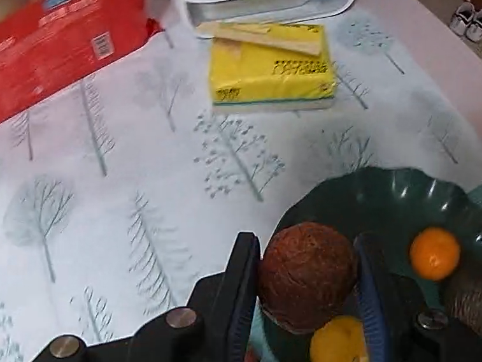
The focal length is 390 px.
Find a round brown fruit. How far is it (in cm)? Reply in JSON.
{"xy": [306, 279], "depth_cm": 9.5}
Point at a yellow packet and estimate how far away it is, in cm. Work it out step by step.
Position in the image: (272, 72)
Edge pixels: (209, 67), (330, 61)
Size in the image = sqrt((330 - 209)**2 + (67 - 61)**2) = 121 px
Physical size ~ 12.9 cm
Depth = focal length * physical size / size in the image = 390 * 12.9 / 121 = 41.6 cm
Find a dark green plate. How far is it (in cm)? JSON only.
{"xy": [468, 206], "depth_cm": 35.6}
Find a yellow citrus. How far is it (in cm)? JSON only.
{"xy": [338, 350], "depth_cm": 25.2}
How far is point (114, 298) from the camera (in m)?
0.304
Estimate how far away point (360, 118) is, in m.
0.439
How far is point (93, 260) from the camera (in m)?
0.322
